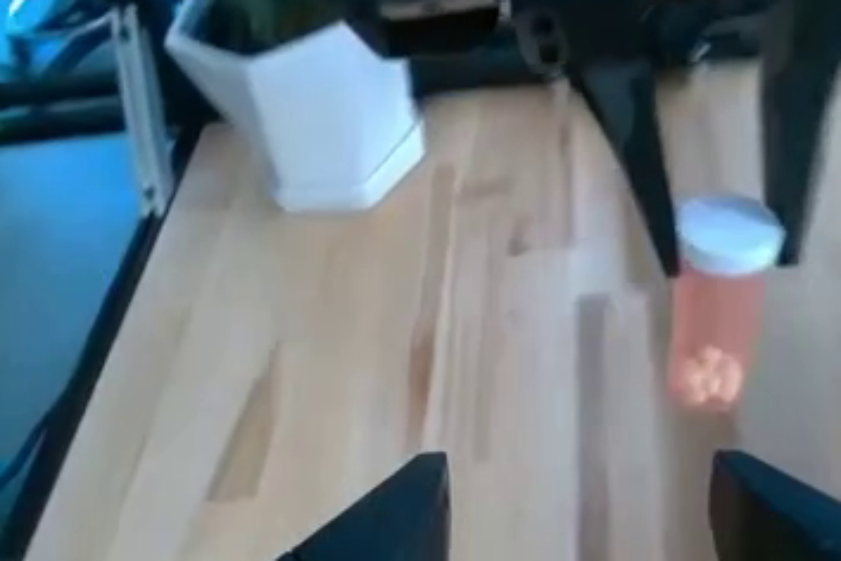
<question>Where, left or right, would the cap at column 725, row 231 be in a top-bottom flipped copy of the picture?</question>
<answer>right</answer>
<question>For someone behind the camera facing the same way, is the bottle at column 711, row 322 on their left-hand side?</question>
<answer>no</answer>
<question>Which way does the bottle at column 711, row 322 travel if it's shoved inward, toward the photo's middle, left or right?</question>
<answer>left</answer>
